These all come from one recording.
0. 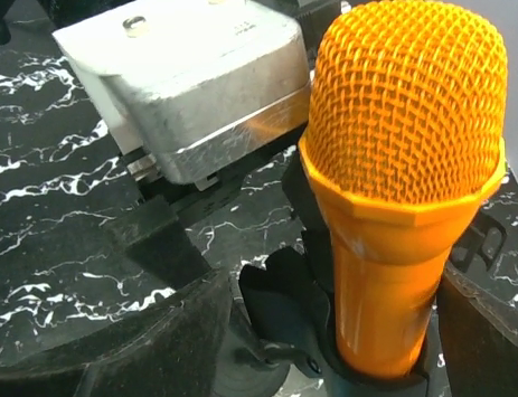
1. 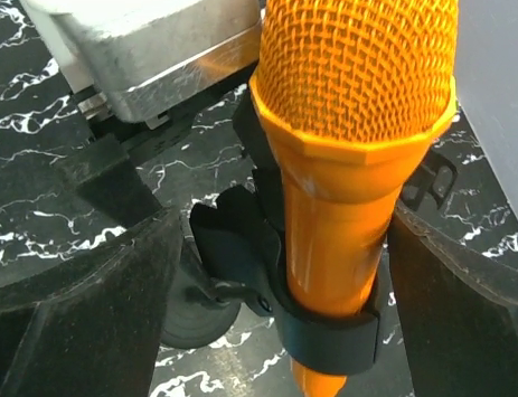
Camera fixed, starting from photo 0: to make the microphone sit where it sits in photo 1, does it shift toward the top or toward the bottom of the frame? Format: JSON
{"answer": "toward the top"}
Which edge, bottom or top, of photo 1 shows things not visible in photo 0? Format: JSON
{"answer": "bottom"}
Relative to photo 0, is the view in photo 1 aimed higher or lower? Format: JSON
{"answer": "lower"}
